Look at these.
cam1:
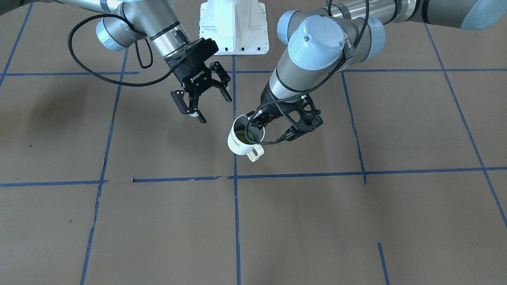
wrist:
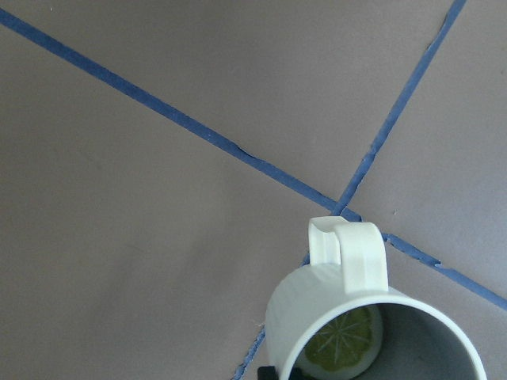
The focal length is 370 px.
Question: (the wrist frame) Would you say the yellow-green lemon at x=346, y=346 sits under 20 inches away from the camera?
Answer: Yes.

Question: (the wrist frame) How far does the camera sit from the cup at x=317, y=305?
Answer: 6.0 inches.

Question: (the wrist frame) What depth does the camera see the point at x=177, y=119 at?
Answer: 11.9 inches.

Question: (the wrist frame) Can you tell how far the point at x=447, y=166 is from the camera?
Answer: 13.7 inches.

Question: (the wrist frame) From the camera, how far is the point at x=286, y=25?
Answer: 11.9 inches.

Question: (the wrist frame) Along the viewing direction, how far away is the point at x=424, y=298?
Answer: 14.5 inches.

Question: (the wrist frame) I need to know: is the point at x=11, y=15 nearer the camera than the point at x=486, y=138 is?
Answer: Yes.

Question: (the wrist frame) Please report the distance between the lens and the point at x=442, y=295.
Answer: 14.7 inches.

